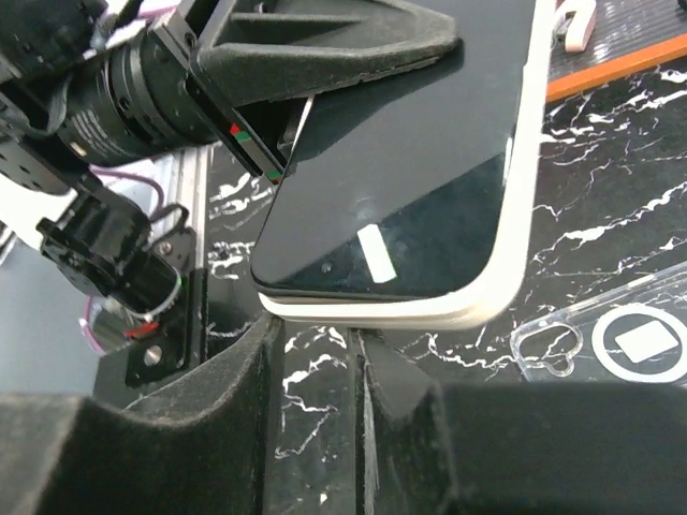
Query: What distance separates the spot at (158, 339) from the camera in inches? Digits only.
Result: 18.3
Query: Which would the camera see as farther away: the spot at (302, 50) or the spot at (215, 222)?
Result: spot at (215, 222)
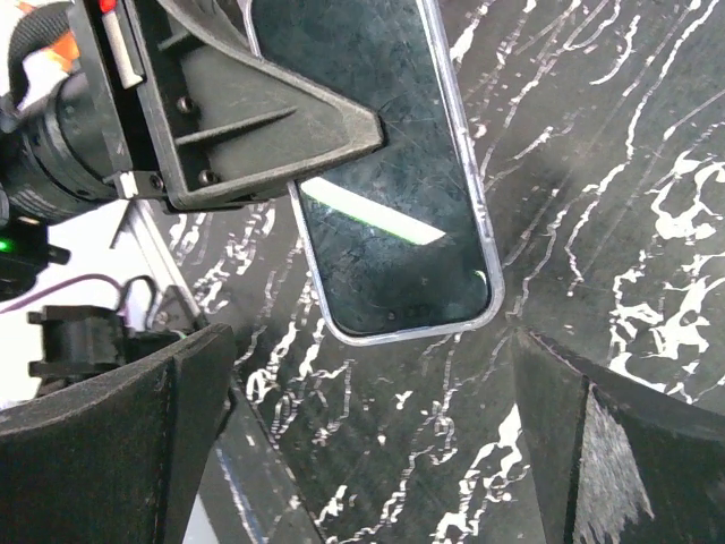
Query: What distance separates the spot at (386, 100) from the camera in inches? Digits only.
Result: 7.1
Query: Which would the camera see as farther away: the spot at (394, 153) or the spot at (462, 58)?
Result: spot at (462, 58)
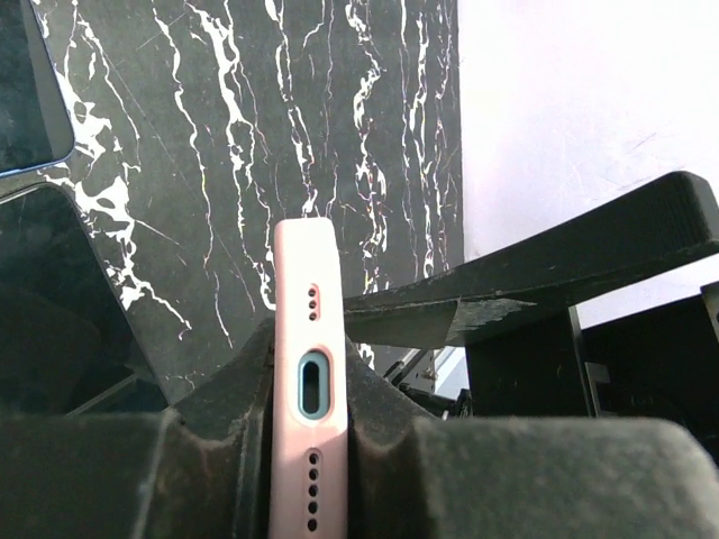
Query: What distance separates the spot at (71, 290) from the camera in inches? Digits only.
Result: 8.2
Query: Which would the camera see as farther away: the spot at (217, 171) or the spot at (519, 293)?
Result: spot at (217, 171)
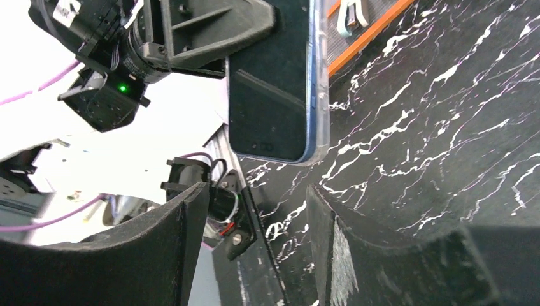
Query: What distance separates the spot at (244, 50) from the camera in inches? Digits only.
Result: 6.9
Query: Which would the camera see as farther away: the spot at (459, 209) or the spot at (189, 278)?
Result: spot at (459, 209)
